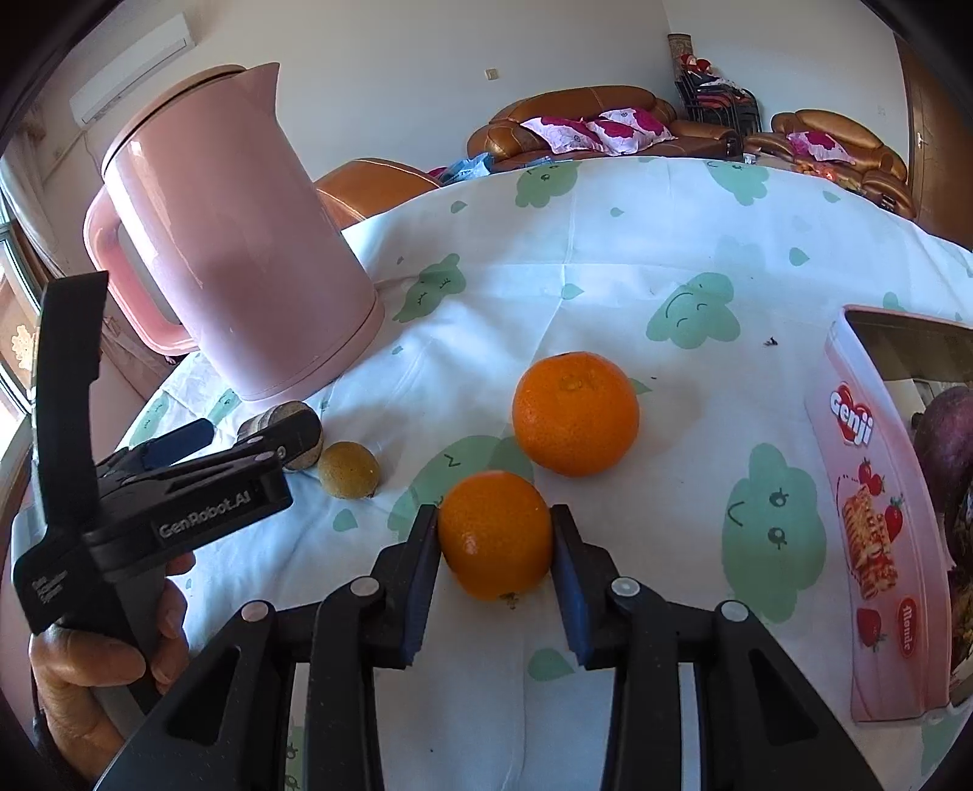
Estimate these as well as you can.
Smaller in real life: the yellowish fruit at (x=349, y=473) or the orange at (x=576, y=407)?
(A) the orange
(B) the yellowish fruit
(B)
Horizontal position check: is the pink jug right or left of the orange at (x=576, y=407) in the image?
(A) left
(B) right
(A)
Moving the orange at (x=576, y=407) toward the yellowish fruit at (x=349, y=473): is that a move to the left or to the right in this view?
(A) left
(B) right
(A)
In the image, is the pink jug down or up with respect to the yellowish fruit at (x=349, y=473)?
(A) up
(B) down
(A)
